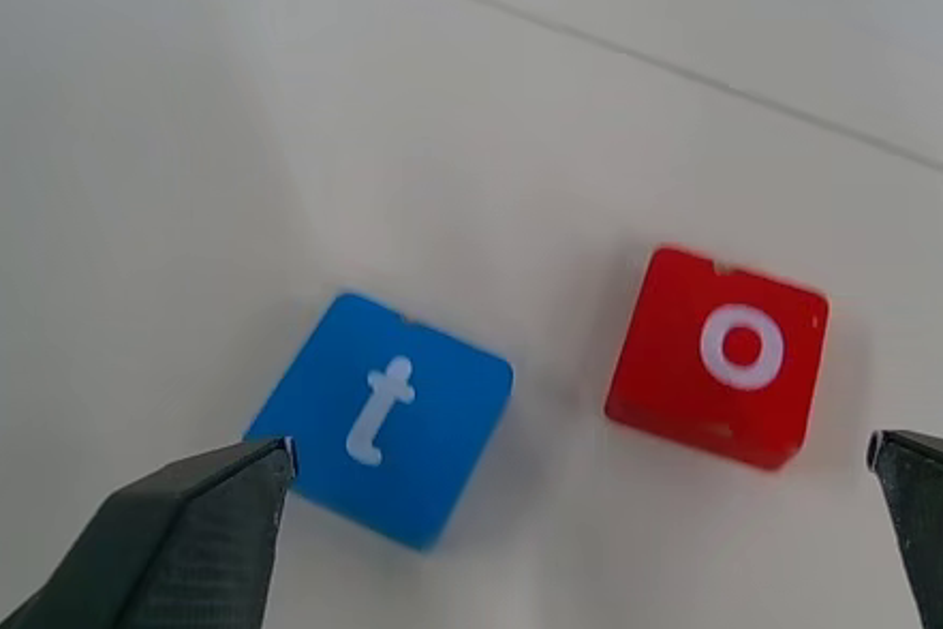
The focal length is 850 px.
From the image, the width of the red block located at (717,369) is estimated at 3.5 cm.
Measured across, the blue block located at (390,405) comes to 3.8 cm.
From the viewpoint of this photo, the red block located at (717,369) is 15.7 cm away.
